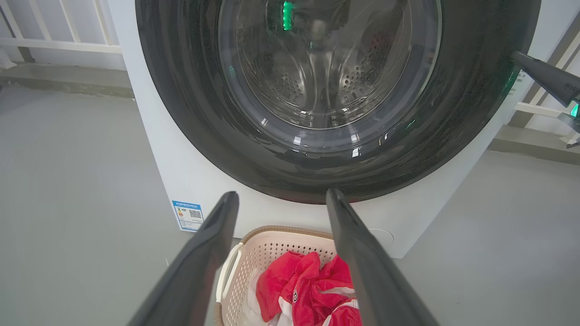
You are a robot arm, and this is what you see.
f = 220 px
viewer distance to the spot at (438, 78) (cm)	30.6
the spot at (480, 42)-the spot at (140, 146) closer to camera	spot at (480, 42)
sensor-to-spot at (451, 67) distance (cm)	29.2
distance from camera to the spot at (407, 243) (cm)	52.2
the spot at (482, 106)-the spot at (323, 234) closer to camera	spot at (482, 106)
